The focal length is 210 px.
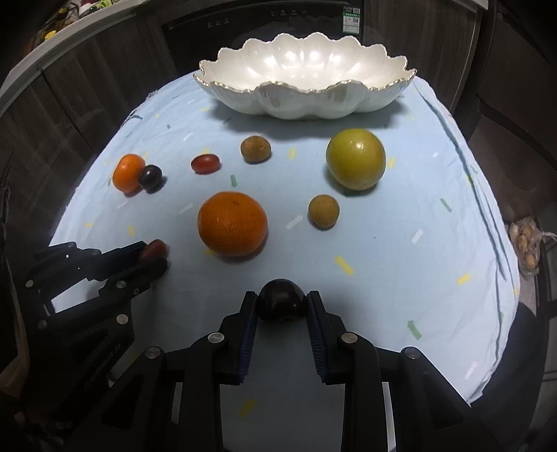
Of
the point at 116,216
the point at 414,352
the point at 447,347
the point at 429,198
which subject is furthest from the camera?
the point at 116,216

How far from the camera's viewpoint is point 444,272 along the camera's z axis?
4.89 inches

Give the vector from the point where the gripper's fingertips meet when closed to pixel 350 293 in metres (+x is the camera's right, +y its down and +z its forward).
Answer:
(0.042, -0.001, 0.000)

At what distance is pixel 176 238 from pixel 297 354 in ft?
0.418

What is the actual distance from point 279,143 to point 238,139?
0.152 ft

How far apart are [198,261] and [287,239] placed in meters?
0.068

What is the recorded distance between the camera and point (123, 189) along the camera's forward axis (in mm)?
182

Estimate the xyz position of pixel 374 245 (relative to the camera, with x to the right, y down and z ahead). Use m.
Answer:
(0.065, 0.005, 0.142)

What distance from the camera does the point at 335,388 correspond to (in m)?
0.103

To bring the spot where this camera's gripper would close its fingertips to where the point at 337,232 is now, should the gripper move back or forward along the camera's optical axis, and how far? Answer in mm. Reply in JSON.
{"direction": "forward", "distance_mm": 21}

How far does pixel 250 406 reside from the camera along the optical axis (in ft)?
0.337

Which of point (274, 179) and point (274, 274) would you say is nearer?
point (274, 274)

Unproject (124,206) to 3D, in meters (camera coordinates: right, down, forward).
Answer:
(-0.174, -0.036, 0.189)

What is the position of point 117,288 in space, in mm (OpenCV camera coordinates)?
(-98, 30, 99)

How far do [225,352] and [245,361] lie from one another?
1.0 centimetres

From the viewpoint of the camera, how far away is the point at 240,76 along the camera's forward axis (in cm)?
26.3

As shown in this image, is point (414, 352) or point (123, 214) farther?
point (123, 214)

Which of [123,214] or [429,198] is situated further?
[123,214]

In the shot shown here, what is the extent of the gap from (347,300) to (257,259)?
66mm

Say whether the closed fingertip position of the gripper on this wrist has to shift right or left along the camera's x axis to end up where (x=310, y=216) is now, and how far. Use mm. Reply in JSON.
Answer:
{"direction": "right", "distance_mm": 19}

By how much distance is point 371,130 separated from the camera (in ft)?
0.652

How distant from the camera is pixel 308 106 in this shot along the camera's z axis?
0.167m

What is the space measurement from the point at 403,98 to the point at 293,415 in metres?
0.383

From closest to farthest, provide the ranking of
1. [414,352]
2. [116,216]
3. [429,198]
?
[414,352] → [429,198] → [116,216]

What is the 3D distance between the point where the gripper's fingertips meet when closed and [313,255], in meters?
0.036

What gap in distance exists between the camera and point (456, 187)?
15.4 cm

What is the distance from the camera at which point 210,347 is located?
0.224 ft
